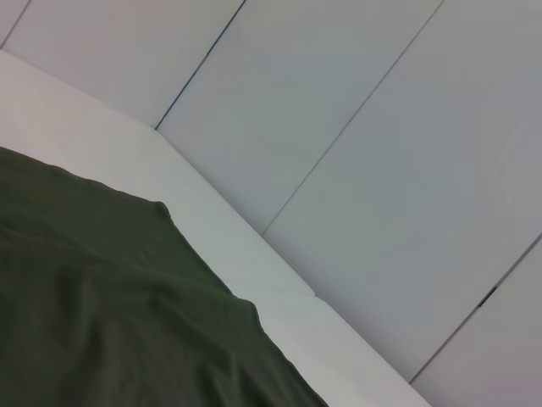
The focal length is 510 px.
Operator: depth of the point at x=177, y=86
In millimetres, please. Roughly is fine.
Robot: It's 1197 millimeters away.
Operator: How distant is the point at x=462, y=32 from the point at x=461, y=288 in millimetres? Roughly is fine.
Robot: Looks like 454 millimeters.
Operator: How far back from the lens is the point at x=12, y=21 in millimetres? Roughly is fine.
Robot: I'd say 885 millimeters.
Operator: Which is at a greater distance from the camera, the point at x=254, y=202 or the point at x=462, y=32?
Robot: The point at x=254, y=202 is further away.
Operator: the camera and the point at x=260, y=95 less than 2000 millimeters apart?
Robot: Yes
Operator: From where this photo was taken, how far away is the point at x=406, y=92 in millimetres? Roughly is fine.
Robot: 959 millimeters from the camera.
